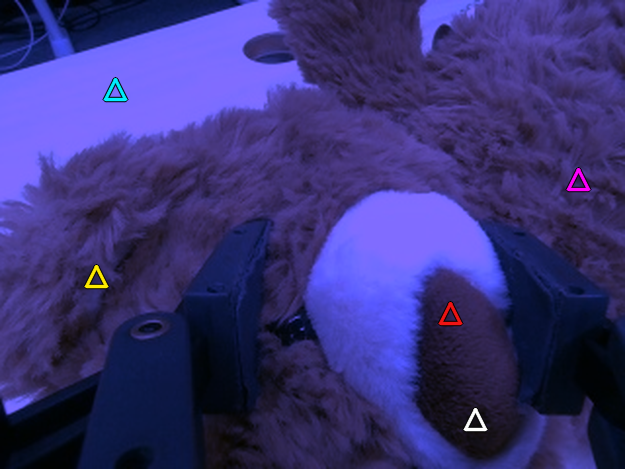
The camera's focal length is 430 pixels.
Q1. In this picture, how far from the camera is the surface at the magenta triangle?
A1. 11.3 centimeters

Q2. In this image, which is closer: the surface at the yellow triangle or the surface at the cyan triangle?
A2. The surface at the yellow triangle

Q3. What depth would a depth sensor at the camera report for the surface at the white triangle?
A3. 7.3 centimeters

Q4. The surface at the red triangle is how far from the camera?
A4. 7.9 centimeters

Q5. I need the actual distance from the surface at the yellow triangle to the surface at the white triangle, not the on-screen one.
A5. 8.4 centimeters

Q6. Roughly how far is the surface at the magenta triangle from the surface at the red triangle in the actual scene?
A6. 6.7 centimeters

